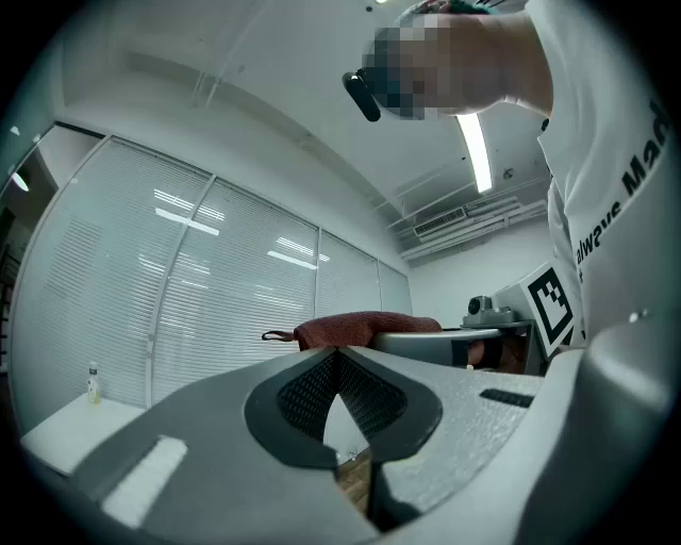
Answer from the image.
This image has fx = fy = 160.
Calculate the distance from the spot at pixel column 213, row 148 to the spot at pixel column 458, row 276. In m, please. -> Approx. 3.57 metres
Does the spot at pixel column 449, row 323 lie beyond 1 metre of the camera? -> Yes
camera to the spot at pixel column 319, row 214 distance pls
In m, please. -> Approx. 1.69 metres
